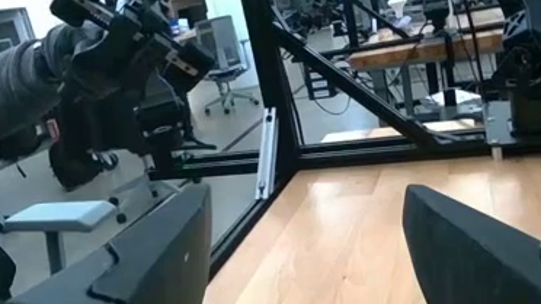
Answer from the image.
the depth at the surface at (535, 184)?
544 millimetres.
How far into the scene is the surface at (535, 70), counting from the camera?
592 millimetres.
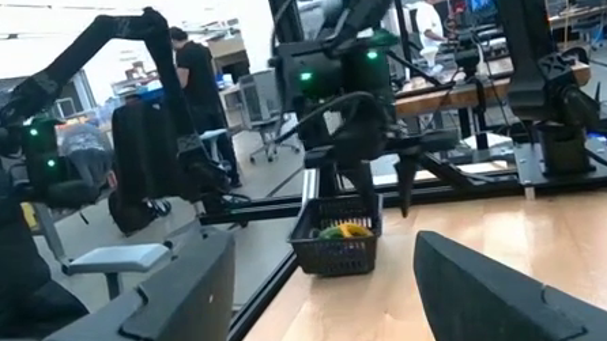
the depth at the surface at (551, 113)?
607 millimetres.
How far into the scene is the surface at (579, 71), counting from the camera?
604 millimetres.
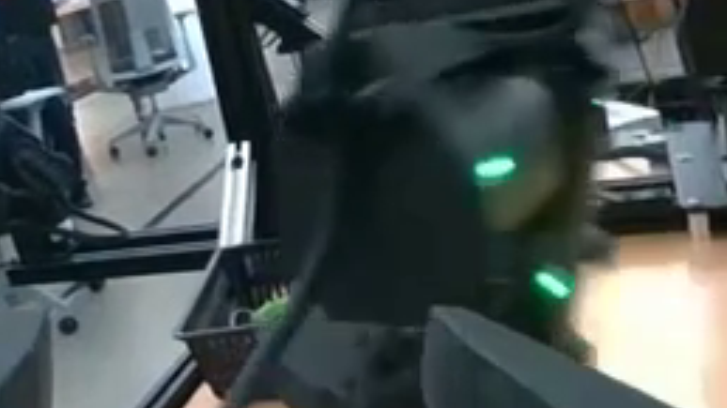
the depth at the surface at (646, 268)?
634 millimetres.
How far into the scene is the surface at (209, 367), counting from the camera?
530 millimetres.
